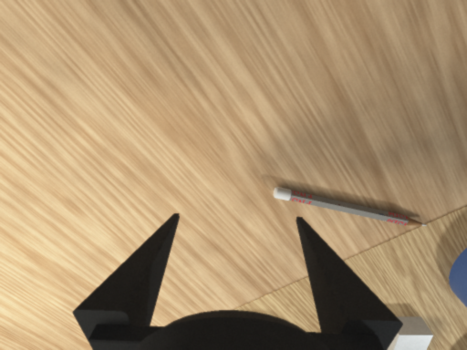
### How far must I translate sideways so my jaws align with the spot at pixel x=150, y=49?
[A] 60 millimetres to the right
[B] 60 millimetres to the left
[B]

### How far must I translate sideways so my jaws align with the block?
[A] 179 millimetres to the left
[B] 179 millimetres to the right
[B]

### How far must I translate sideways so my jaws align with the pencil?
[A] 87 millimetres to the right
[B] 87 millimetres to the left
[A]

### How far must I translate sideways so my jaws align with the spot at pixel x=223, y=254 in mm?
14 millimetres to the left

